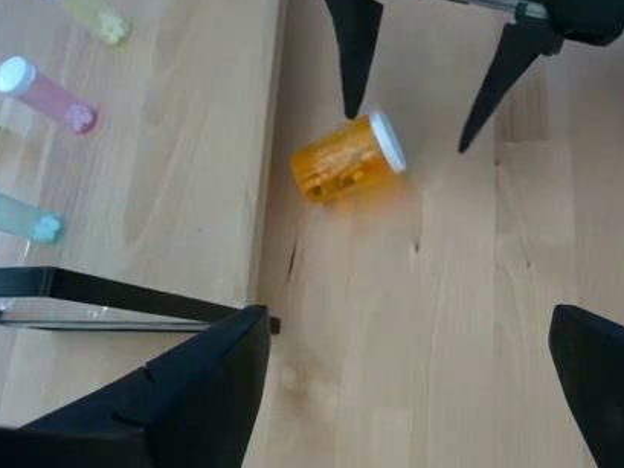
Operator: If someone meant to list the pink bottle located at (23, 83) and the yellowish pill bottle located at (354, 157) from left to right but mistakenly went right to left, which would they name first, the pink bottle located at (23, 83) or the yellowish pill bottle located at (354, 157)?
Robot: the yellowish pill bottle
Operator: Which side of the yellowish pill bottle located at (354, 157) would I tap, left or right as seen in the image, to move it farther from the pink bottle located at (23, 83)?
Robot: left
